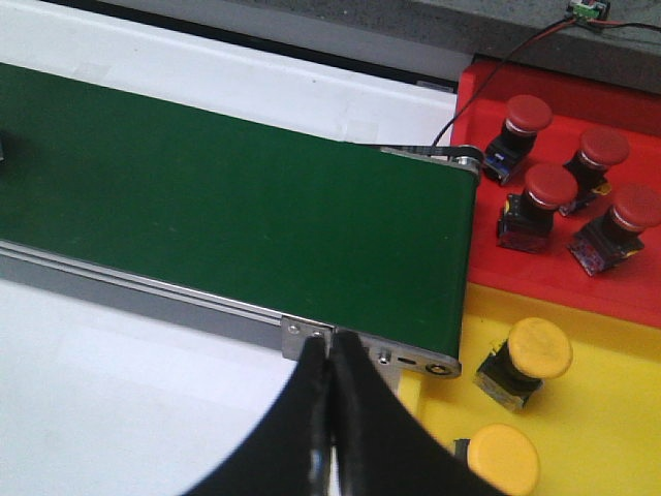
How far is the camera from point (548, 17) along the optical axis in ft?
1.475

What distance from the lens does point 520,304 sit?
0.378 meters

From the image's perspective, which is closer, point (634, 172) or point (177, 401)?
point (177, 401)

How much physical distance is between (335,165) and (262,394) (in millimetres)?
172

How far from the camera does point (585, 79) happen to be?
1.576 ft

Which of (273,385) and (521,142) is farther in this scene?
(521,142)

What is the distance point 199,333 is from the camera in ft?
1.237

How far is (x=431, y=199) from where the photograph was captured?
36.6 cm

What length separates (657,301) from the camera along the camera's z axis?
0.411m

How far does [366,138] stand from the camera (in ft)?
1.606

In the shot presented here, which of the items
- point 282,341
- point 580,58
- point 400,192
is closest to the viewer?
point 282,341

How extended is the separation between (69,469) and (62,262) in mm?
131

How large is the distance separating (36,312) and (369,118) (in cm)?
33.3

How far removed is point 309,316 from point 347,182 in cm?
10.9

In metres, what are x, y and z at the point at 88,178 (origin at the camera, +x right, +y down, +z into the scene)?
(-0.167, -0.041, 0.358)

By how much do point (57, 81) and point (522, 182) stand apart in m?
0.403

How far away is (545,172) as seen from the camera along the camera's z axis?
1.235ft

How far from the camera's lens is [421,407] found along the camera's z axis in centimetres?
35.4

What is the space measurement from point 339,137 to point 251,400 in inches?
10.06

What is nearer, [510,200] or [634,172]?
[510,200]

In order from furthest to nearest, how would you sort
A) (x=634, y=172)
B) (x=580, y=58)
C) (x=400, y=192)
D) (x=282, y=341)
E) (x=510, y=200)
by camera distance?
(x=634, y=172) > (x=580, y=58) > (x=510, y=200) > (x=400, y=192) > (x=282, y=341)

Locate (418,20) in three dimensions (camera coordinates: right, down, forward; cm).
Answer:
(8.3, -19.6, 46.5)

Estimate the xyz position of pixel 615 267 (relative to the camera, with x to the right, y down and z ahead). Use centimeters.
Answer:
(23.1, 2.5, 41.2)
